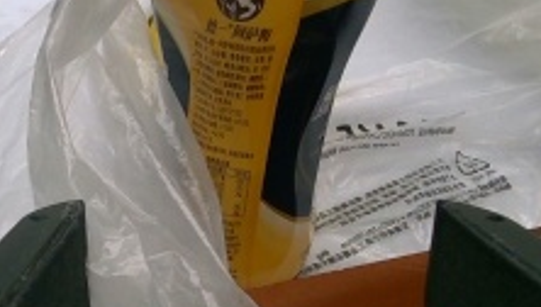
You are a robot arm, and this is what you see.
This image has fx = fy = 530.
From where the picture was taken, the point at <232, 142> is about 14.6 cm away.
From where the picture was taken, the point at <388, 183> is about 24.4 cm away.
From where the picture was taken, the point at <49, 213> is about 8.6 cm away.
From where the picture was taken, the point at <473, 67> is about 31.6 cm away.
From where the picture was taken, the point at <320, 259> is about 20.7 cm away.
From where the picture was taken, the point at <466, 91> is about 30.0 cm away.
